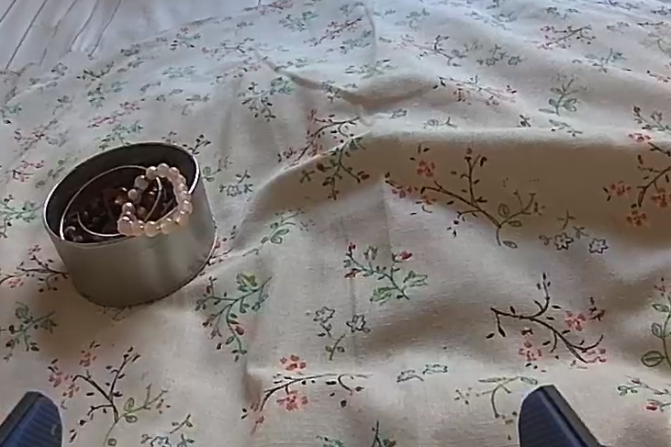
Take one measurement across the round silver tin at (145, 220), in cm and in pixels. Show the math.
Physical size ~ 9.2 cm
Edge pixels: (57, 253), (207, 197)
Apparent size = sqrt((207 - 57)**2 + (253 - 197)**2) = 160 px
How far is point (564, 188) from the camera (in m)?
0.265
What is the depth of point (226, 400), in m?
0.242
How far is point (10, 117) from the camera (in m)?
0.549
